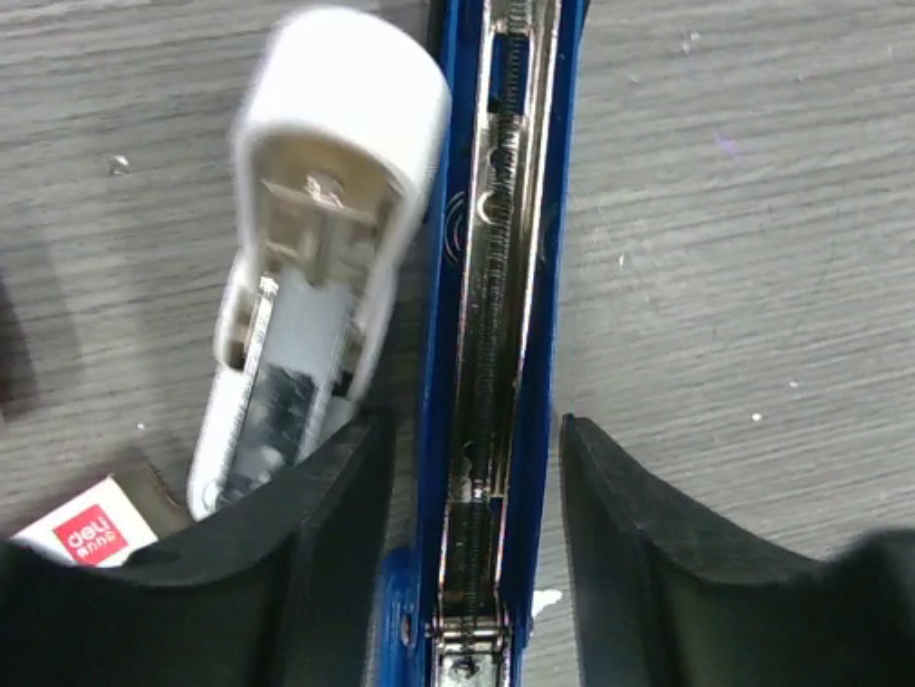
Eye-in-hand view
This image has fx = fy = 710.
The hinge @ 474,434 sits 1.9 centimeters from the gripper's fingertips.
